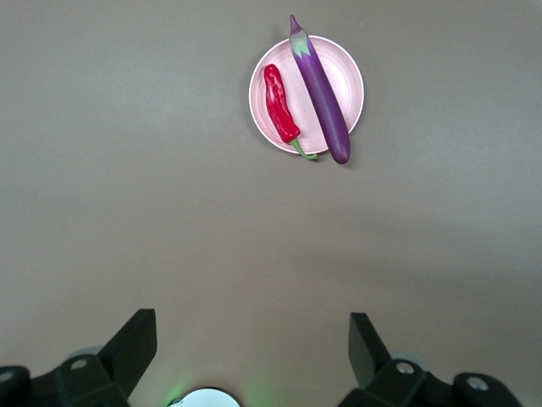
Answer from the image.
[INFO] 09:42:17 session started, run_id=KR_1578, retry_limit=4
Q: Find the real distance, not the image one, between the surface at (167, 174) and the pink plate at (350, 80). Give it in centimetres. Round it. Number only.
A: 37
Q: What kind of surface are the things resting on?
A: They are on a plain, smooth grey-beige surface.
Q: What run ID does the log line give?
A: The run ID in the log line is KR_1578.
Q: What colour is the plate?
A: The plate is light pink.
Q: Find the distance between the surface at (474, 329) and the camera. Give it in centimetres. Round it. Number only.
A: 65
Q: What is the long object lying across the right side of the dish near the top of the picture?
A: A long purple eggplant.
